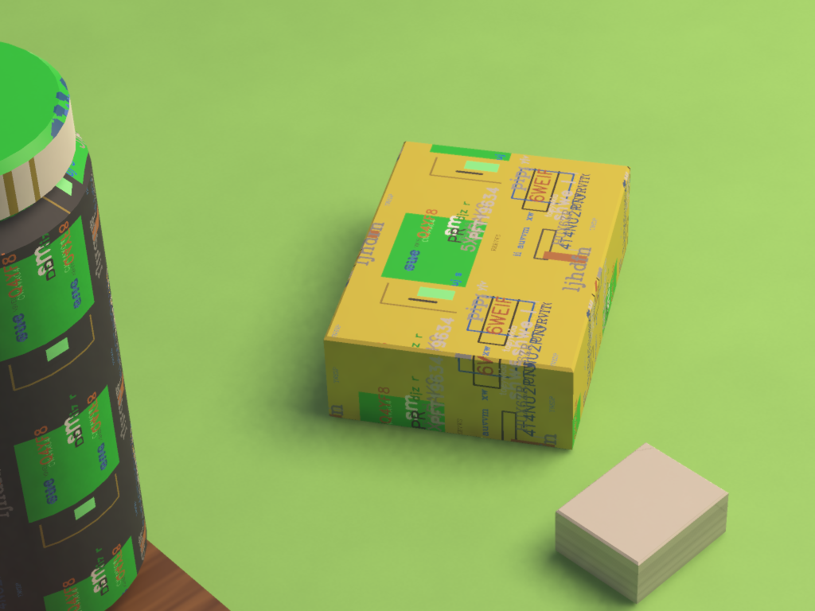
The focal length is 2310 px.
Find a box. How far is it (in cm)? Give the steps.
Location: (480, 295)
Opposite edges: (351, 273), (609, 309)
Apparent span = √((609 − 351)² + (309 − 273)²) = 260 px
Actual span ≈ 7.4 cm
Depth = focal length × actual span ÷ apparent span = 2310 × 7.4 ÷ 260 = 65.7 cm
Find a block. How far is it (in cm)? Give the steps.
Location: (641, 522)
Opposite edges: (583, 568), (697, 474)
Apparent span = √((697 − 583)² + (568 − 474)²) = 148 px
Actual span ≈ 3.8 cm
Depth = focal length × actual span ÷ apparent span = 2310 × 3.8 ÷ 148 = 59.3 cm
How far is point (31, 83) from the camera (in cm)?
50.8
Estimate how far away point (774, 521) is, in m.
0.599
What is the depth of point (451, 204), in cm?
65.9
